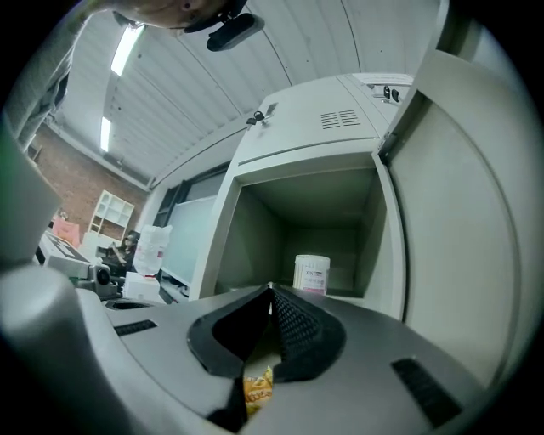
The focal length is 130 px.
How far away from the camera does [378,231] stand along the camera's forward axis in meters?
0.20

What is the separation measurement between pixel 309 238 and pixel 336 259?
0.14m

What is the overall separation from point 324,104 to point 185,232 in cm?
210.6

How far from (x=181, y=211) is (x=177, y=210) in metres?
0.22

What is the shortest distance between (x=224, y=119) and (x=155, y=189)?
9.553 feet

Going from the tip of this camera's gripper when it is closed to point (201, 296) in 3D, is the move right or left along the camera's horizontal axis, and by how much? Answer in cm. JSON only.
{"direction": "left", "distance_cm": 10.6}

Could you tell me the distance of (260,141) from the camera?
0.833 ft

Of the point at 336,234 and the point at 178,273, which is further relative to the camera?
the point at 178,273

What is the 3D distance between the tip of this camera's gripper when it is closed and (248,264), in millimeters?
239

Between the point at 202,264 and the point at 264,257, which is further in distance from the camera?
the point at 264,257

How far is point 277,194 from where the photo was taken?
1.056 feet

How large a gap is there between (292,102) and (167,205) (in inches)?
129.83

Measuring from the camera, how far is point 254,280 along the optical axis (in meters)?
0.35

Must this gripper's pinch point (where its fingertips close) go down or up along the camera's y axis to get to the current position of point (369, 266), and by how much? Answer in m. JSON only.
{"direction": "down", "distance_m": 0.053}

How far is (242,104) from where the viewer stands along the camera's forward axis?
123.1 centimetres

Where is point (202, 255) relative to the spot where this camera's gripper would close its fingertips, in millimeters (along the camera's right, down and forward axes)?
(-110, 6, 89)

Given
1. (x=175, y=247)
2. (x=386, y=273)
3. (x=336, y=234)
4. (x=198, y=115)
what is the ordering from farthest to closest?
1. (x=175, y=247)
2. (x=198, y=115)
3. (x=336, y=234)
4. (x=386, y=273)

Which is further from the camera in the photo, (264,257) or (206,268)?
(264,257)

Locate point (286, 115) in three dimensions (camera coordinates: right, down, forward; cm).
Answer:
(3.5, -25.6, 26.0)

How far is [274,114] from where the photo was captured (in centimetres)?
28.9

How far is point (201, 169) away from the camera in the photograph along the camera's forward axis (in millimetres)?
2155

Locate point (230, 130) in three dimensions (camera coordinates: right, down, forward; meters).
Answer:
(-0.564, -1.210, 1.481)

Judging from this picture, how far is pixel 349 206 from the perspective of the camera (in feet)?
1.03

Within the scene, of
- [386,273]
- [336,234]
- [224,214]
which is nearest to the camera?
[386,273]

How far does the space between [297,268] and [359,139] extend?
0.719 ft

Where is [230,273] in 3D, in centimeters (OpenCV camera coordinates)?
(-9.4, 11.9, 26.9)

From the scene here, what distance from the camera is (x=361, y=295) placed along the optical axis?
26.6 cm
